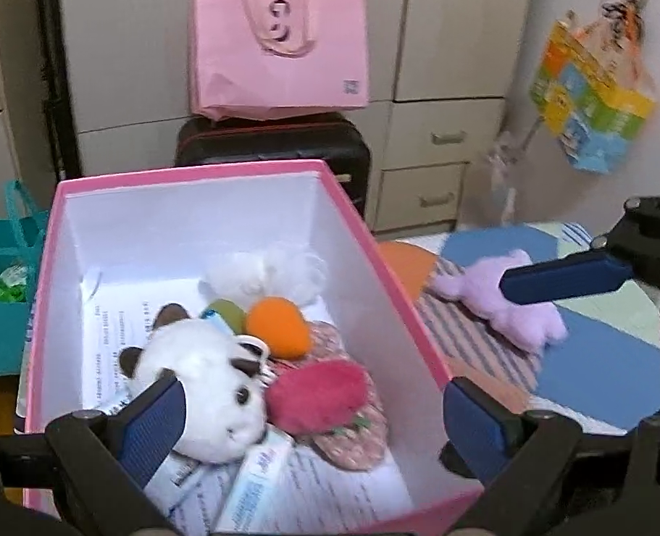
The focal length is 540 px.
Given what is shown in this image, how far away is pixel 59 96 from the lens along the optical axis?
1.012 metres

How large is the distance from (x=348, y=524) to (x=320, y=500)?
23 millimetres

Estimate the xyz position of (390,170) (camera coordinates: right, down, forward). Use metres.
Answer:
(0.154, -0.245, 1.344)

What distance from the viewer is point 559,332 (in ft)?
1.374

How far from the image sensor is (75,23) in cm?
84.5

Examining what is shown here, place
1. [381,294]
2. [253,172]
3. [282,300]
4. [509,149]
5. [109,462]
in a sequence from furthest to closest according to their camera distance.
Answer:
[509,149] → [253,172] → [282,300] → [381,294] → [109,462]

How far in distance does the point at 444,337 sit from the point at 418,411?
0.147m

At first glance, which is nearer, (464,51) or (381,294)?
(381,294)

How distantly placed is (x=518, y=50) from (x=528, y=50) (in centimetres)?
2.8

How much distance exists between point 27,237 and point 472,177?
110.9 cm

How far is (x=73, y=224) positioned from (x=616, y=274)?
36.5 centimetres

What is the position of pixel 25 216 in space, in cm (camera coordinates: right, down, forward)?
(-66.6, -11.1, 105.0)

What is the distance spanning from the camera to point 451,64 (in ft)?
3.946

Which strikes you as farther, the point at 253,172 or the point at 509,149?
the point at 509,149

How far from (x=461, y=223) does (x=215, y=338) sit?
51.86 inches

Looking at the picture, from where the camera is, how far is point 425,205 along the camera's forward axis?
1.464 metres

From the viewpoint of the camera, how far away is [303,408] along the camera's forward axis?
0.957ft

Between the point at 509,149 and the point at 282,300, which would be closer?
the point at 282,300

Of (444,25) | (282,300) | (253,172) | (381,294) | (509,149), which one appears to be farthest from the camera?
(509,149)

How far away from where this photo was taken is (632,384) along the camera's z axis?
41.0 centimetres

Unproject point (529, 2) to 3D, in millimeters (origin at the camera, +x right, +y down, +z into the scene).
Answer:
(508, -663, 1176)

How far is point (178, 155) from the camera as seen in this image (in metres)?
0.955

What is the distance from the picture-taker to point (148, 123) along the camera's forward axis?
102.7cm
